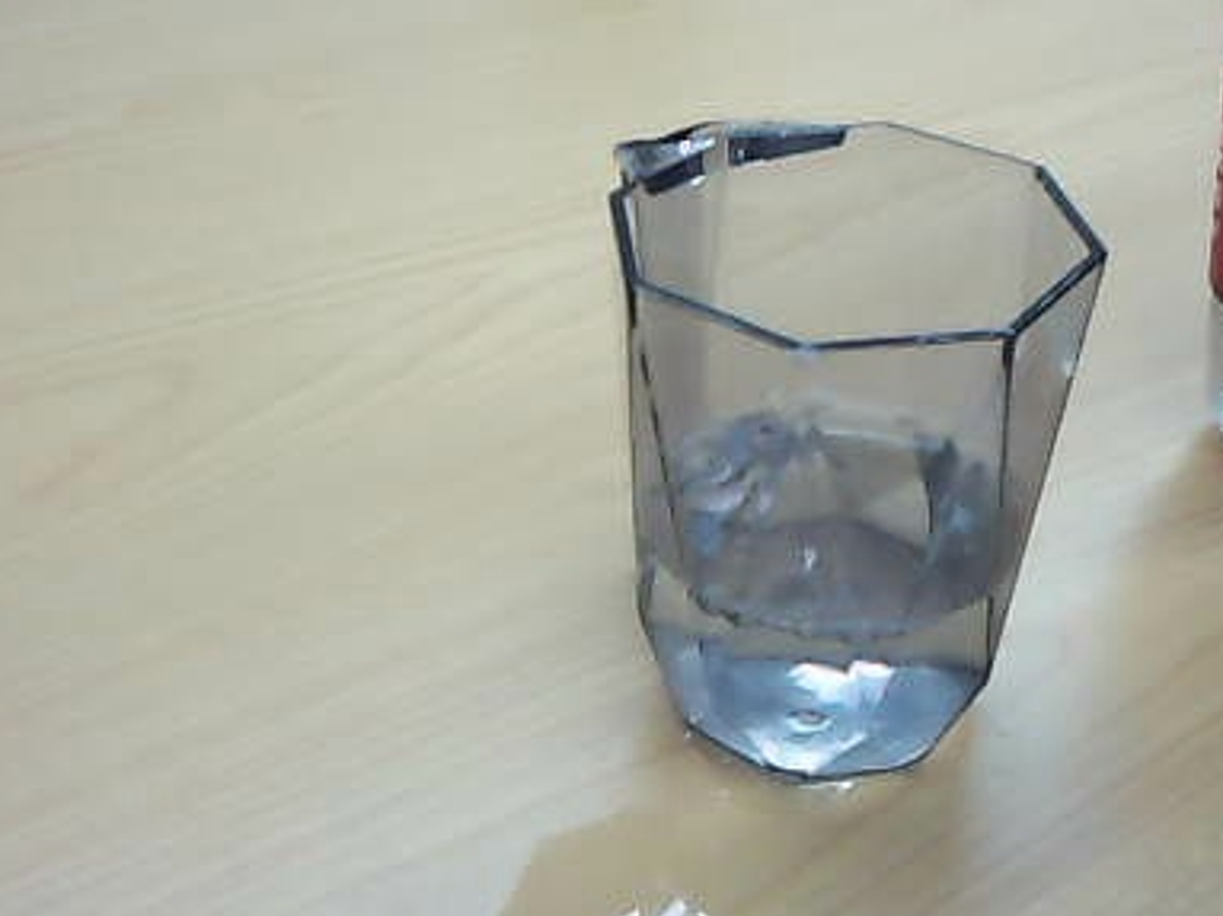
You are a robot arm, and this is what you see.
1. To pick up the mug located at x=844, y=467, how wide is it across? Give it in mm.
Roughly 70 millimeters.
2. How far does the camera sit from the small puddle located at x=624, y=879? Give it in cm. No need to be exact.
Looks like 26 centimeters.
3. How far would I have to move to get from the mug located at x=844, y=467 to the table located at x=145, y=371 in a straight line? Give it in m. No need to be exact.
Around 0.24 meters.
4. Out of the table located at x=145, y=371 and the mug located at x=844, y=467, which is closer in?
The mug is nearer.
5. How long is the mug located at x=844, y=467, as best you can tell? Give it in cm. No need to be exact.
About 12 centimeters, I think.
